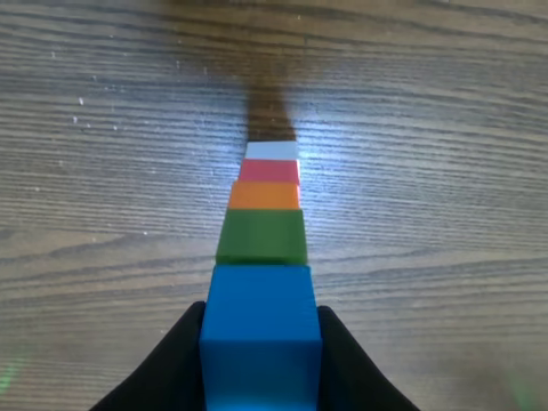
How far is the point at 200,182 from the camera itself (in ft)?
0.674

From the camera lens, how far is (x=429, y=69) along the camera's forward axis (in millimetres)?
178

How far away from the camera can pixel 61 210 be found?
0.699 feet

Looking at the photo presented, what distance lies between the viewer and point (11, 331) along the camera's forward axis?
0.259 m

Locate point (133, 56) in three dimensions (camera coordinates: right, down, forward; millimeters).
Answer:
(-67, -70, 175)

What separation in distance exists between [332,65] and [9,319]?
268mm

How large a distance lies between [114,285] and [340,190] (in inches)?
6.16

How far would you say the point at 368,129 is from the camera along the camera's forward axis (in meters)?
0.192

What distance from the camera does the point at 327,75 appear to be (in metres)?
0.180

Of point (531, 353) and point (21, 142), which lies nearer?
point (21, 142)

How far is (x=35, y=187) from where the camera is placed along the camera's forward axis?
0.206 metres

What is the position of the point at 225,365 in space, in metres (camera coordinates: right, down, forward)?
(-0.010, 0.033, 0.076)

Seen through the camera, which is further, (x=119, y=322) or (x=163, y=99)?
(x=119, y=322)

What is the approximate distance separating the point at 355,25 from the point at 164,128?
0.104m

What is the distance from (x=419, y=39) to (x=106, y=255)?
20.8 centimetres

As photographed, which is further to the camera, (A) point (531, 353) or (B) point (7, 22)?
(A) point (531, 353)

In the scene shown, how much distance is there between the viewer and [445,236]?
0.222m
